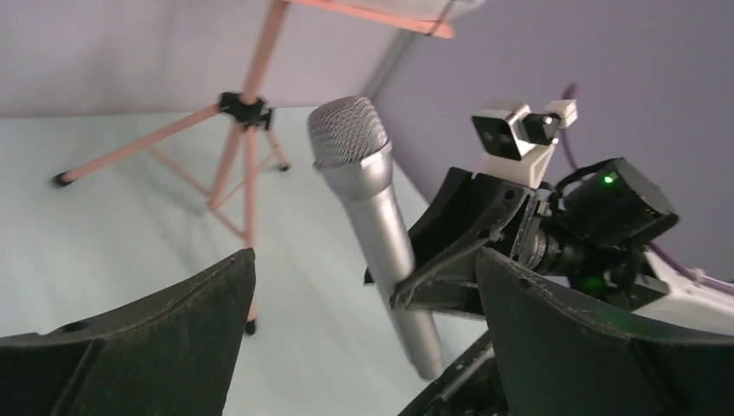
Question: Relative to the gripper, how far over to the left or right is the grey microphone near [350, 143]? [m] Positive means left.
Answer: 0.009

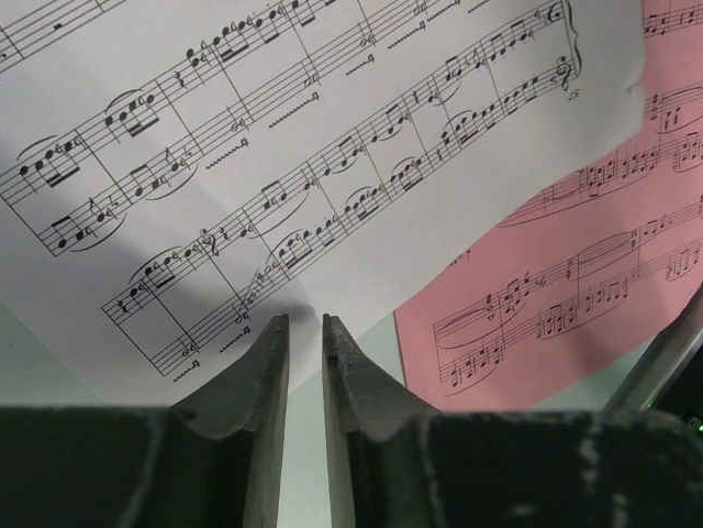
Question: Relative to the gripper, how far over to the left or right is the pink paper page near [581, 274]? [m] Use signs: + is left.
Answer: -0.122

